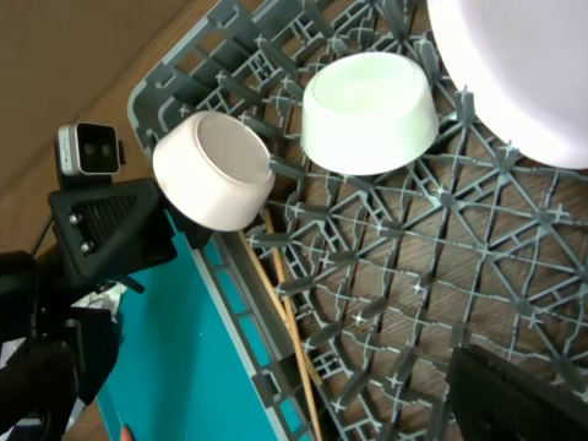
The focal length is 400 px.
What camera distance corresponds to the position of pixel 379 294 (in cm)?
40.3

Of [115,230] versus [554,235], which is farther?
[554,235]

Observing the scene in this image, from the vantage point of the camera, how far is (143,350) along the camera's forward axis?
53.1 cm

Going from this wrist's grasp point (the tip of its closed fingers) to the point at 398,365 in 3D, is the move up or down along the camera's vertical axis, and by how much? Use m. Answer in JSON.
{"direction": "down", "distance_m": 0.099}

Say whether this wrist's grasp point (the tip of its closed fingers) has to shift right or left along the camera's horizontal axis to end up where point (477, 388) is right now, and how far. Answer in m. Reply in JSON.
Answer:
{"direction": "right", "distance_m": 0.046}

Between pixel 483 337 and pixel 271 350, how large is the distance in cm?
18.9

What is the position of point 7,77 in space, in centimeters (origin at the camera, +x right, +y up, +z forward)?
(-38.3, 19.2, 49.8)

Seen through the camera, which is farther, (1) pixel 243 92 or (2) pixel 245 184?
(1) pixel 243 92

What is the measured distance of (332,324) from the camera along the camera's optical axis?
1.337 feet

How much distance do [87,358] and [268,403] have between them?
163 mm

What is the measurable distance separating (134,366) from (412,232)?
0.414 m

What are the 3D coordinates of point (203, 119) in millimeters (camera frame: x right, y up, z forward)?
(-75, 84, 324)

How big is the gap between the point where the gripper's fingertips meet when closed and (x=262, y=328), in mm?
304

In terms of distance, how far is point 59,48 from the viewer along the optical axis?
0.498 m

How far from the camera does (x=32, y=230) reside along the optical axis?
649 mm

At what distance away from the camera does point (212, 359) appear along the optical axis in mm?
483

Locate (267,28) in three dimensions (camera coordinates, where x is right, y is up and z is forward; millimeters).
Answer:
(-29, 211, 433)

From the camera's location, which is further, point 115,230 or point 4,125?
point 4,125

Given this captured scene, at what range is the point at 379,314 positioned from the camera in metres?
0.398

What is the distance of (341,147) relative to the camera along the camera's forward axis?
329 millimetres

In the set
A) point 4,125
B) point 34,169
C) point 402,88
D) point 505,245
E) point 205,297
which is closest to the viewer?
point 402,88

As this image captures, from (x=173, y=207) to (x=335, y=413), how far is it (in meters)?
0.249

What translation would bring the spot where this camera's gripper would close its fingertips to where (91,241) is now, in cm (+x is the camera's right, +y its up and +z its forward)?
(-12.9, 2.0, 16.3)

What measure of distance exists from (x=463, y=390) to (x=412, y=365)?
302 mm

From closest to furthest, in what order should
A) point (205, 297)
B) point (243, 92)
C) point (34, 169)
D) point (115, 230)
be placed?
point (115, 230), point (243, 92), point (205, 297), point (34, 169)

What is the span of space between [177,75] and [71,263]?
255 mm

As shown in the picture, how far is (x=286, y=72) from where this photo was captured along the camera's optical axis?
449mm
